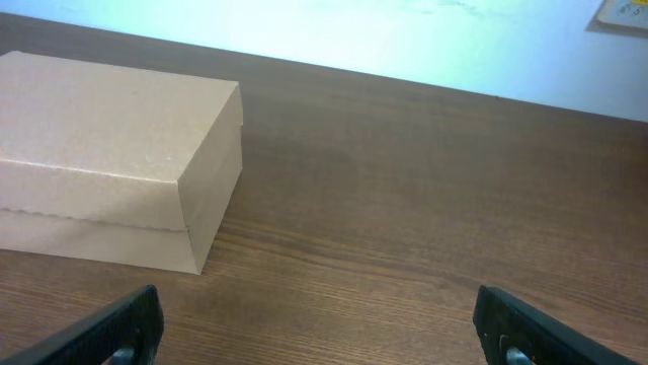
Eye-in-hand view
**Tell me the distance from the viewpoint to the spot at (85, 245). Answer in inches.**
around 9.5 inches

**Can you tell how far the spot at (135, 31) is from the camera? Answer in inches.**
around 23.3 inches

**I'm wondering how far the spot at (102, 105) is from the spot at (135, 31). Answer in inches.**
around 17.9 inches

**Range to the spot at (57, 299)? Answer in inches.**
around 9.0 inches

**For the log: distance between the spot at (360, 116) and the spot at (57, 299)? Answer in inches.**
around 15.2 inches

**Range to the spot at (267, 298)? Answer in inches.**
around 9.8 inches

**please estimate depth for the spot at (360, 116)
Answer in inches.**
around 18.5 inches

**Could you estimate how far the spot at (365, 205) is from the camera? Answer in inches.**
around 13.2 inches

